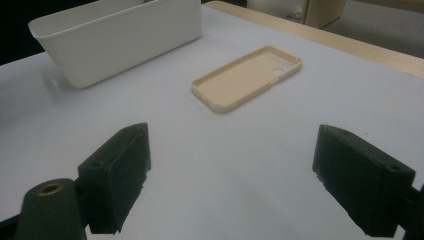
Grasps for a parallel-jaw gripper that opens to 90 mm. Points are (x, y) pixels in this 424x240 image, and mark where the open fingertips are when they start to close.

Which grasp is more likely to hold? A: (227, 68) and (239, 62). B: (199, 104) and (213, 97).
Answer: B

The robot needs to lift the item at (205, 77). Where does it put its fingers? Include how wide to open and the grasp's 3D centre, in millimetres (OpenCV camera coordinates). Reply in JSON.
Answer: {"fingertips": [[244, 84], [264, 105]], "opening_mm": 54, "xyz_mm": [59, -36, 306]}

